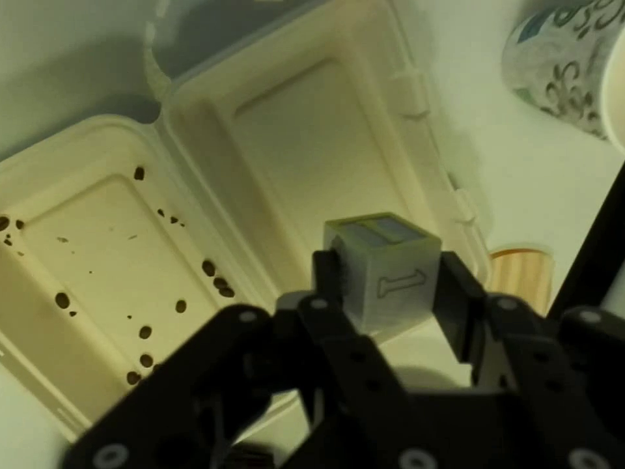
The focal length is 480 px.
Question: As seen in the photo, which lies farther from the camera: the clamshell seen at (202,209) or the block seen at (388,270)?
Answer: the clamshell

